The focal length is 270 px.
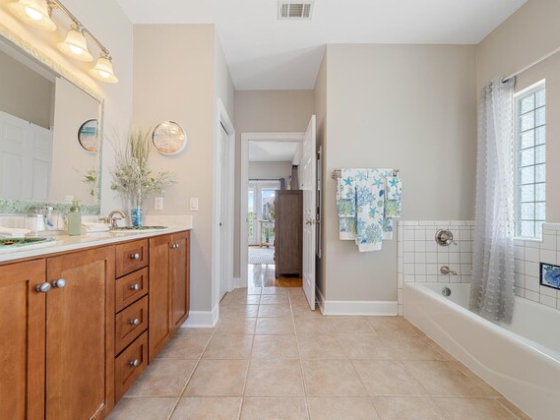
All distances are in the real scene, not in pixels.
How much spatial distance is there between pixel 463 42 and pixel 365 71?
37.9 inches

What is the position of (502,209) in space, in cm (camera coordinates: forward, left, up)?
(212, -175, 1)

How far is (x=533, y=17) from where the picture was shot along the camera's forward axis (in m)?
2.02

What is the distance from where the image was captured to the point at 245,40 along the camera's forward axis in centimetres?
257

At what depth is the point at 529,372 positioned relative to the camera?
1.30 meters

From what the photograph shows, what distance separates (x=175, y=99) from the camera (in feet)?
7.58

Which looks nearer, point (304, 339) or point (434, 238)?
point (304, 339)

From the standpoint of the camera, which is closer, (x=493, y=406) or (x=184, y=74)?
(x=493, y=406)

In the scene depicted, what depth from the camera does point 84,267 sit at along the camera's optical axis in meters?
1.01

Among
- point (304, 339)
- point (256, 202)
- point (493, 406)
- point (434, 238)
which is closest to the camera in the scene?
point (493, 406)

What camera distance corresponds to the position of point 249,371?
1.62m

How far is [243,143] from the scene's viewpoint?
3.51 metres

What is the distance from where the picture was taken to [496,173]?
2151 millimetres

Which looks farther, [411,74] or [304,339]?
[411,74]

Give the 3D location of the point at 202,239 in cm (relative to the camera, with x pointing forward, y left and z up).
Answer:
(228, 67, -25)

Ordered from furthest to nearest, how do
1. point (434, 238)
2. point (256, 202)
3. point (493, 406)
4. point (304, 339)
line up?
point (256, 202) → point (434, 238) → point (304, 339) → point (493, 406)

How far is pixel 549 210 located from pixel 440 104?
1266 mm

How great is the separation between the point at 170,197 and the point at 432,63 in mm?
2759

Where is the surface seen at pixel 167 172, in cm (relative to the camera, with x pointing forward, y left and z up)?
(227, 96, 32)

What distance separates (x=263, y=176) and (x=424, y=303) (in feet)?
20.3

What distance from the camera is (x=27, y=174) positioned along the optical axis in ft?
4.33

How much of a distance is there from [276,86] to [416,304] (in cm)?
294

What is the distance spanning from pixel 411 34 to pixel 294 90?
149cm
